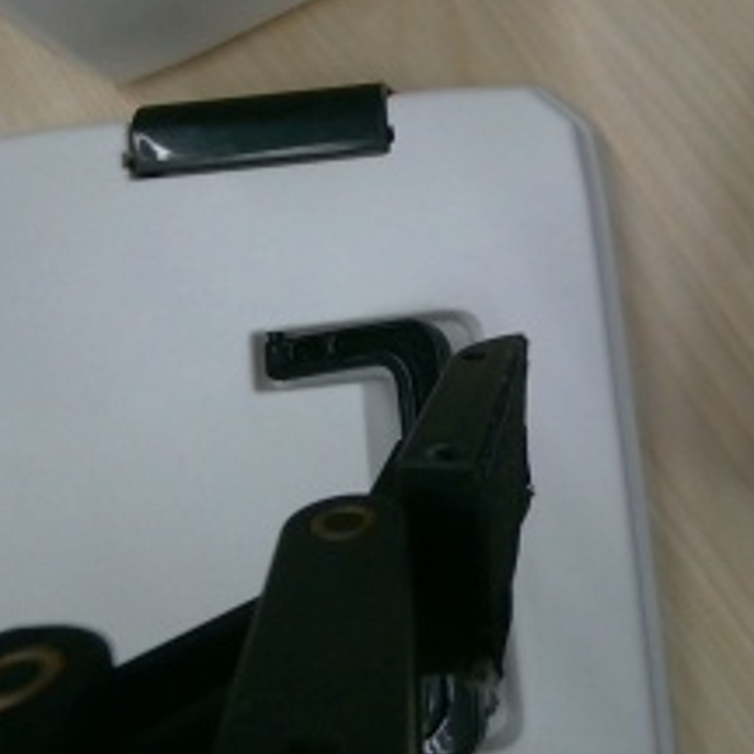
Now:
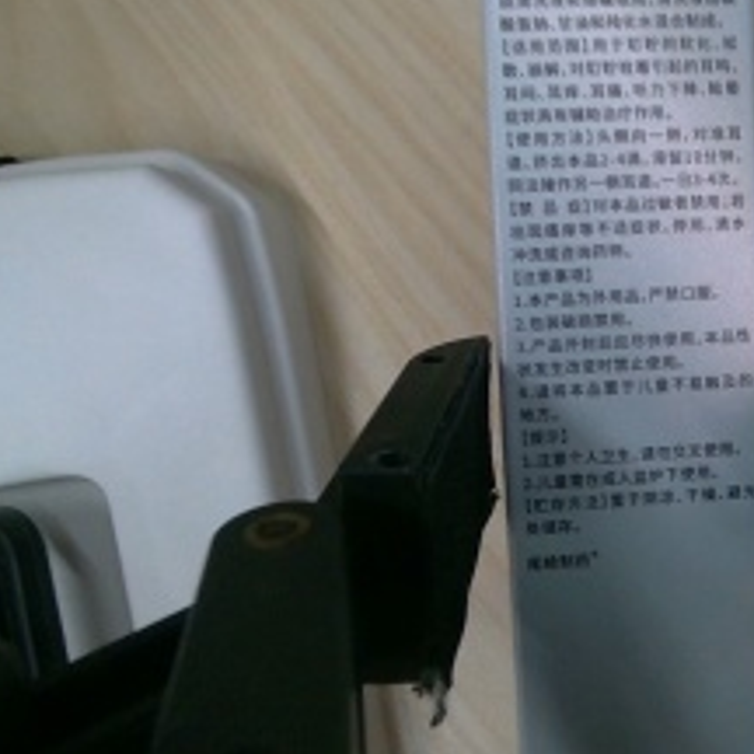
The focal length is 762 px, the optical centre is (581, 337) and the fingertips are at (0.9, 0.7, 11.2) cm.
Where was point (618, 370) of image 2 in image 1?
out of view
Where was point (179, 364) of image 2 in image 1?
[549, 233]
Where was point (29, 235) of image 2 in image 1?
[443, 133]
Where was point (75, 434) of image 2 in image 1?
[466, 279]
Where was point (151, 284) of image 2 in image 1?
[532, 173]
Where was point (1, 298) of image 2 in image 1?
[419, 177]
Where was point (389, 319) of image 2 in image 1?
[666, 232]
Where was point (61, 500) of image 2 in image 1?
[451, 327]
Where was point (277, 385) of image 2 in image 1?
[607, 263]
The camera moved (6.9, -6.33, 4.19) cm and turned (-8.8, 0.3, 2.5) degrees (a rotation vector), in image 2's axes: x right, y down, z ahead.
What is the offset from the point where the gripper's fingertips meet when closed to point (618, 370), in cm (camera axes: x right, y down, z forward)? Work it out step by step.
In image 1: out of view, so can't triangulate
Depth ≈ 9.7 cm
Right of the camera = (x − centre x) × depth ÷ focal length = (618 − 581) × 9.7 ÷ 762 = 0.5 cm
Down from the camera = (y − centre y) × depth ÷ focal length = (370 − 337) × 9.7 ÷ 762 = 0.4 cm
From the fingertips = (right, down, depth) − fingertips = (0.5, 0.4, 9.7) − (0.9, 0.7, 11.2) = (-0.4, -0.3, -1.5) cm
Between the fingers? yes
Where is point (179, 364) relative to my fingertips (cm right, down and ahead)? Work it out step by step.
In image 1: (549, 233)
Lens distortion: small
With the camera's turn undone = (549, 233) rotated by (8.8, -0.3, -2.5) degrees = (537, 112)
Disparity in x = 537 − 179 = 358 px
Pixels from centre = 537 − 581 = -44 px
Depth = (focal length × move right − pixels from centre × move ahead) ÷ disparity = (762 × 6.9 − (-44) × 4.19) ÷ 358 = (5257.8 − (-184.36)) ÷ 358 = 5442.16 ÷ 358 = 15.2 cm
Right of the camera = (x − centre x) × depth ÷ focal length = (179 − 581) × 15.2 ÷ 762 = -8.0 cm
Down from the camera = (y − centre y) × depth ÷ focal length = (364 − 337) × 15.2 ÷ 762 = 0.5 cm
From the fingertips = (right, down, depth) − fingertips = (-8.0, 0.5, 15.2) − (0.9, 0.7, 11.2) = (-8.9, -0.2, 4.0) cm
Between the fingers? no
